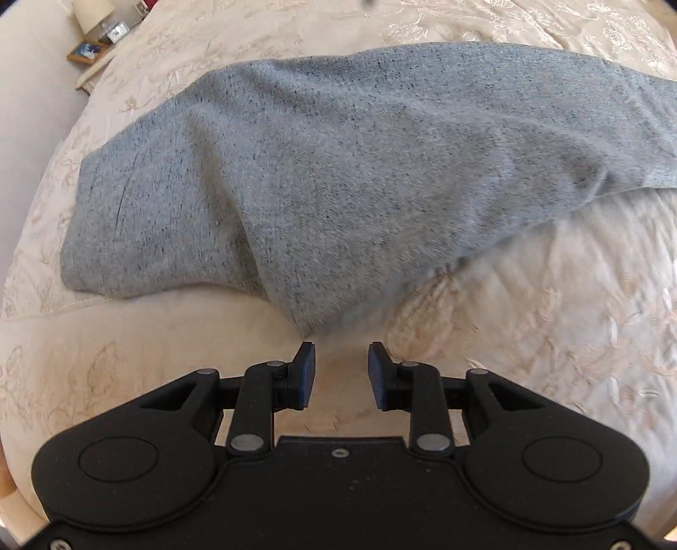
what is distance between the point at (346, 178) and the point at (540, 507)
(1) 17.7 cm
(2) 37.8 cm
(1)

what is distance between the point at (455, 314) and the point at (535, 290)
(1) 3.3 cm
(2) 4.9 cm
(2)

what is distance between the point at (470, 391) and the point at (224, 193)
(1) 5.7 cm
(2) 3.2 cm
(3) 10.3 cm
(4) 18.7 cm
(4)

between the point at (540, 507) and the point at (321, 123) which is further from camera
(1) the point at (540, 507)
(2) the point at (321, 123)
(2)

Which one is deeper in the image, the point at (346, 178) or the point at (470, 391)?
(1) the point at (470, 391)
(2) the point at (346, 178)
(2)

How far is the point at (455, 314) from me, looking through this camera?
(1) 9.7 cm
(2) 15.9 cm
(2)

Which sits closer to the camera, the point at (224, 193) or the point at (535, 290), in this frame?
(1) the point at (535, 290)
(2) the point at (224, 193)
(1)

